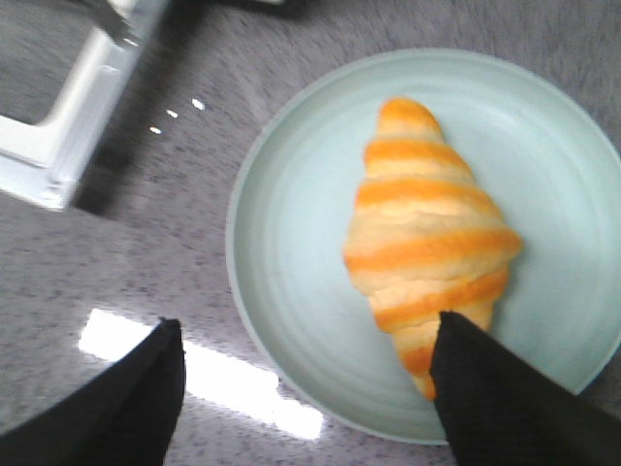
The forward distance from the fingertips along the gripper's pointing direction to the glossy golden-orange croissant-shaped bread roll is 0.099 m.
Counting only the direction the gripper points, the plate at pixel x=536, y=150 is ahead of the jaw tips by 0.156 m.
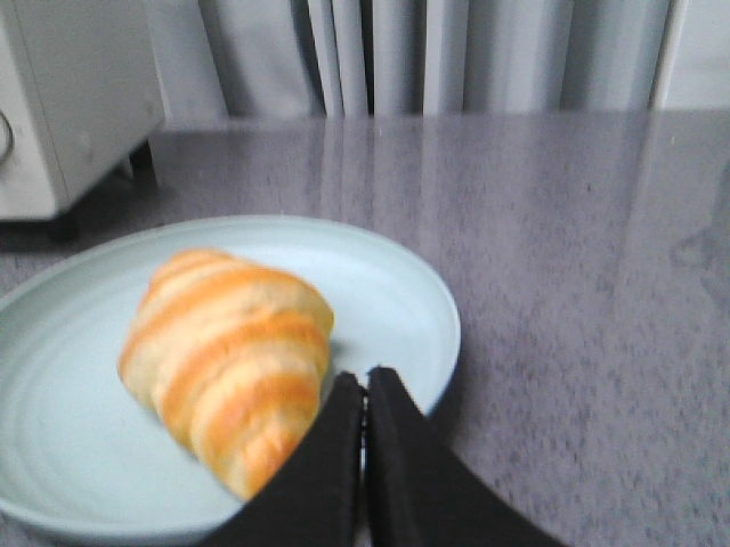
The forward distance from the fingertips along the gripper's pointing direction to the plate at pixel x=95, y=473 is 0.055 m.
Counting only the direction the gripper points, the glossy golden-orange croissant-shaped bread roll is ahead of the jaw tips by 0.077 m.
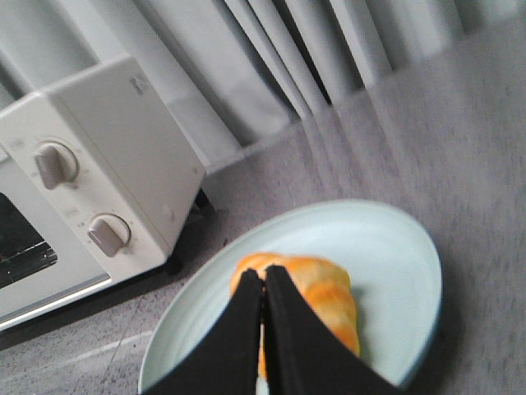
The forward distance from the fingertips along the gripper's pointing direction to the glossy golden-orange croissant-shaped bread roll is 0.097 m.
Counting only the direction the gripper points, the plate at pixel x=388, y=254 is ahead of the jaw tips by 0.131 m.
